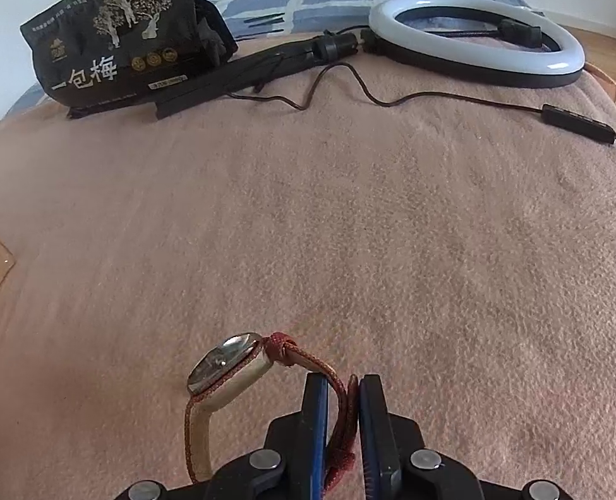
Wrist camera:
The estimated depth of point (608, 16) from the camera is 1038 mm.
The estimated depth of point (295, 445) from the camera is 82 mm.
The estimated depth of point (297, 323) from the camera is 199 mm.
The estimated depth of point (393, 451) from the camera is 78 mm.
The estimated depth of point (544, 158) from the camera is 246 mm.
